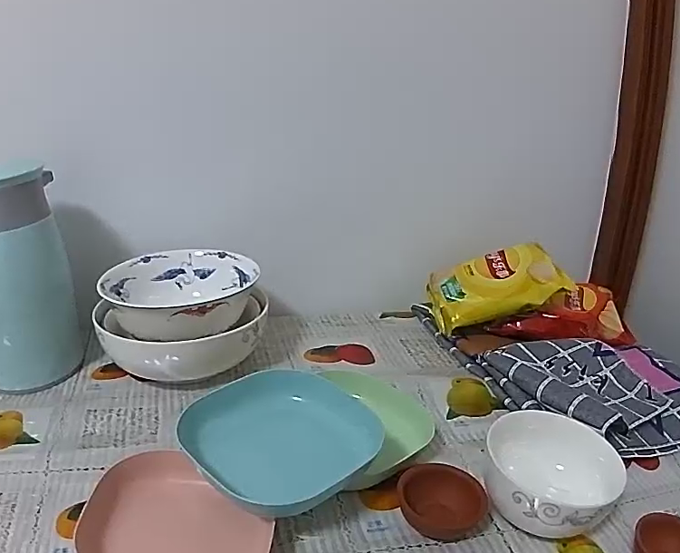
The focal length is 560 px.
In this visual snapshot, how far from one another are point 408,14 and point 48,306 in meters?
0.557

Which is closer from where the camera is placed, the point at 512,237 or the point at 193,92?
the point at 193,92

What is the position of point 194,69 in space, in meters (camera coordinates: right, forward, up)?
(-0.169, 0.624, 0.256)

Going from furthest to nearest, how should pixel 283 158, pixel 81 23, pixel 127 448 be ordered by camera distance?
pixel 283 158, pixel 81 23, pixel 127 448

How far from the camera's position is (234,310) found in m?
0.568

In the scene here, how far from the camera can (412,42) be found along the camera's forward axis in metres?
0.687

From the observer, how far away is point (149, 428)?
485mm

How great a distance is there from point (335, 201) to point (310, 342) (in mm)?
190

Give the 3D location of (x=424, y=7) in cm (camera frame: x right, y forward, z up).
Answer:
(10.8, 67.4, 36.3)

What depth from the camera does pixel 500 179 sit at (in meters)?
0.788

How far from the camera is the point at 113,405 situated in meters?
0.516

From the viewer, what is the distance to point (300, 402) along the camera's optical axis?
458 millimetres

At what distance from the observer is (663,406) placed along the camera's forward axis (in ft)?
1.754

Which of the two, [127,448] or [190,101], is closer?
[127,448]

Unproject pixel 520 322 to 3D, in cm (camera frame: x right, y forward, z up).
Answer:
(23.2, 69.4, -5.2)

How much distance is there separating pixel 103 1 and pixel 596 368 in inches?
27.93

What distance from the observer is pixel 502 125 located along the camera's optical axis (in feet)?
2.499

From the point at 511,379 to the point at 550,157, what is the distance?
0.410m

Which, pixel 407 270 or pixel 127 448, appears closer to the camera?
pixel 127 448

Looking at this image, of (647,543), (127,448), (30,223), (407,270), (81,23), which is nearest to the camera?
(647,543)

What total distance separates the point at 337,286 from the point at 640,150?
20.96 inches

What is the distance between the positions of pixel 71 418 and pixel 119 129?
0.341 metres

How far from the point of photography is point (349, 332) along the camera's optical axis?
2.331 ft
